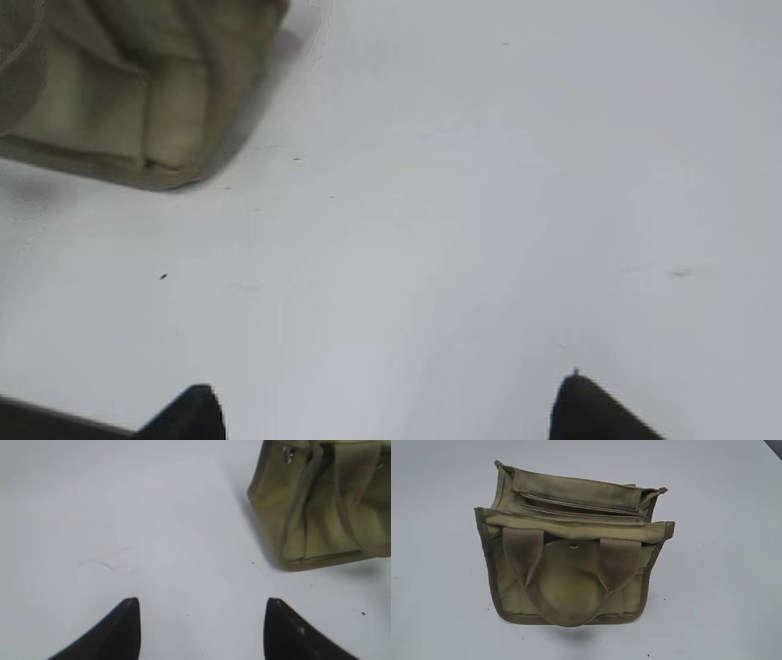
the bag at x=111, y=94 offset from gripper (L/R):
Left 5.8 inches.
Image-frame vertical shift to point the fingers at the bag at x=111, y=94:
Up.
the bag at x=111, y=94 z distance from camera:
14.4 inches.
